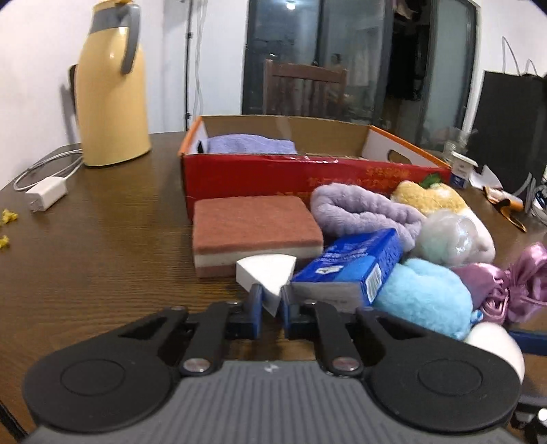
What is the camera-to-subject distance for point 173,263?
19.9cm

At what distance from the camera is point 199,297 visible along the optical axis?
17.4cm

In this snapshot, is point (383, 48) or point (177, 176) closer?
point (177, 176)

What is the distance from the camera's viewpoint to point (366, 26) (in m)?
1.554

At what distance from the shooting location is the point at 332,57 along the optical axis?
172.0 centimetres

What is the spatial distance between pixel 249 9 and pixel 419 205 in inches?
78.08

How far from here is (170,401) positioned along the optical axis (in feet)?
0.144

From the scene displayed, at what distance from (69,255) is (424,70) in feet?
9.201

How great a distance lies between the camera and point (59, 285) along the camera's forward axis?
6.23 inches

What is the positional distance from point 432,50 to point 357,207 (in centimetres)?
261.9

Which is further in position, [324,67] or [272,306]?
[324,67]

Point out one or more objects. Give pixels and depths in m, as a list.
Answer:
- white wedge sponge [268, 277]: 0.162 m

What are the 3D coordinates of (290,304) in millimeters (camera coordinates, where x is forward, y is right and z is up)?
(111, 8, -34)

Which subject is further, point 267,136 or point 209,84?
point 209,84

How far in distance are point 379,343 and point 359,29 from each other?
93.98 inches

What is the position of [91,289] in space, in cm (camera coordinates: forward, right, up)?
(16.3, -14.6, -4.9)

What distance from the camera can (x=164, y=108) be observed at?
64.36 inches

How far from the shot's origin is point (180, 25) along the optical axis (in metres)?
1.293
